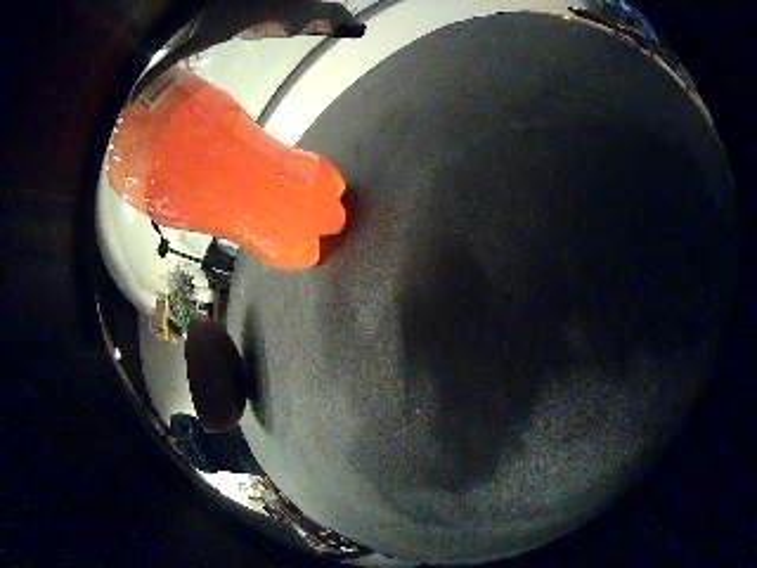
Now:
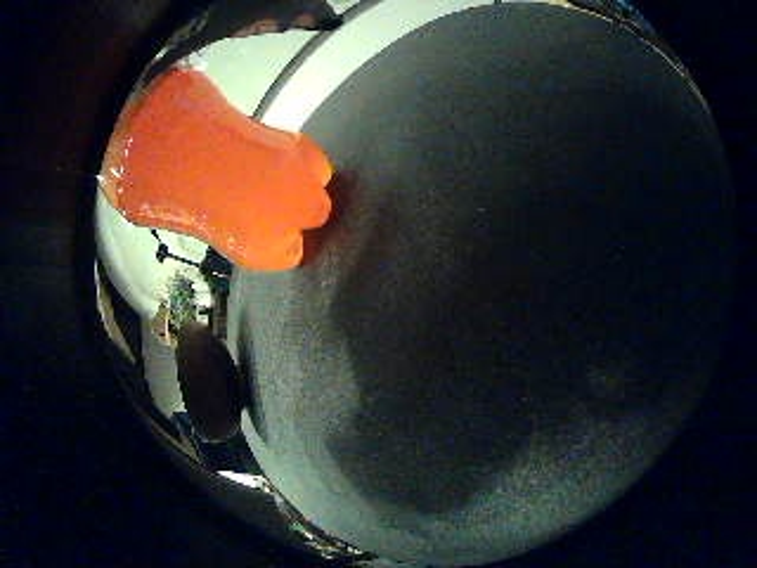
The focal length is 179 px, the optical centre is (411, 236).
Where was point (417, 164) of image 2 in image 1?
[425, 180]
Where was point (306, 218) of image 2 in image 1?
[324, 227]
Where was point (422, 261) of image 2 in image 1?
[427, 268]
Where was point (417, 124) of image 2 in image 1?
[426, 139]
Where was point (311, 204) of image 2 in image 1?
[328, 215]
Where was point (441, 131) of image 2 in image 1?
[447, 149]
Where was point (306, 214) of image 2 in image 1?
[324, 223]
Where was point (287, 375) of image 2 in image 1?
[296, 368]
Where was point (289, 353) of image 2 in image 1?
[299, 348]
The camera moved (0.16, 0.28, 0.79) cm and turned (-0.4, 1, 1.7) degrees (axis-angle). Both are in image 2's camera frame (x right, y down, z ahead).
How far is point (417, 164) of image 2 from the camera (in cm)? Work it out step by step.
In image 1: (425, 180)
Lens distortion: small
Without the rotation = (425, 180) rotated by (0.4, -1, -1.7) degrees = (420, 178)
Shift in y = 178 - 164 = 14 px
Pixels from centre = 178 - 236 = -58 px
Depth = (focal length × move down - pixels from centre × move ahead) / shift = (179 × 0.28 - (-58) × 0.79) / 14 = (50.12 - (-45.82)) / 14 = 95.94 / 14 = 6.9 cm
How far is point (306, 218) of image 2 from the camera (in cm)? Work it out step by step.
In image 1: (324, 227)
Lens distortion: too large to triangulate
Depth ≈ 7.2 cm
